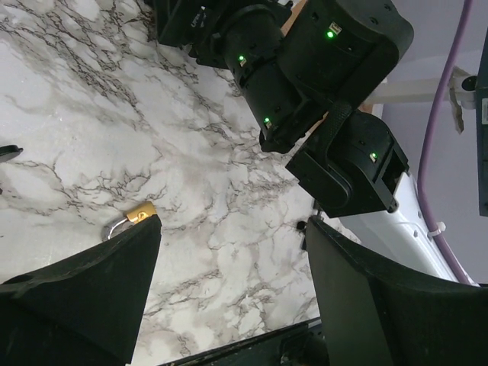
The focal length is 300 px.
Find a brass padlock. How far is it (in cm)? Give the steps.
Location: (146, 209)
Edge pixels: (102, 233), (153, 206)
Span in the image = sqrt((153 - 102)**2 + (233 - 206)**2) = 58 px
Real span ~ 5.7 cm
Depth = focal length * real span / span in the image = 300 * 5.7 / 58 = 29.5 cm
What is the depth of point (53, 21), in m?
0.248
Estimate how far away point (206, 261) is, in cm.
40.8
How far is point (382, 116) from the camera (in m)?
0.918
